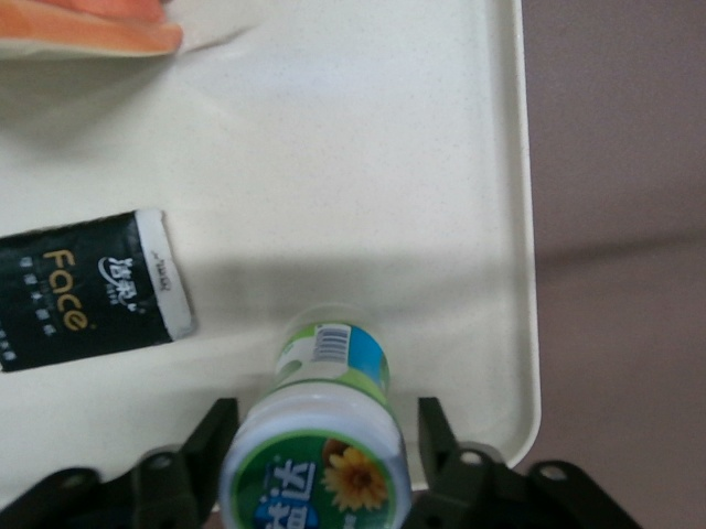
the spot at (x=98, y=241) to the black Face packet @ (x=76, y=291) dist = 2 centimetres
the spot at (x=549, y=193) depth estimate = 18 centimetres
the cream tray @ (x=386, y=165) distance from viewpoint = 18 centimetres
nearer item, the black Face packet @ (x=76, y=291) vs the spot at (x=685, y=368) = the black Face packet @ (x=76, y=291)
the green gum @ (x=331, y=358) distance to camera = 15 centimetres
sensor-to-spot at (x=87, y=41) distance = 13 centimetres
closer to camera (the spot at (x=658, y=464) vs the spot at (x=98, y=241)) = the spot at (x=98, y=241)
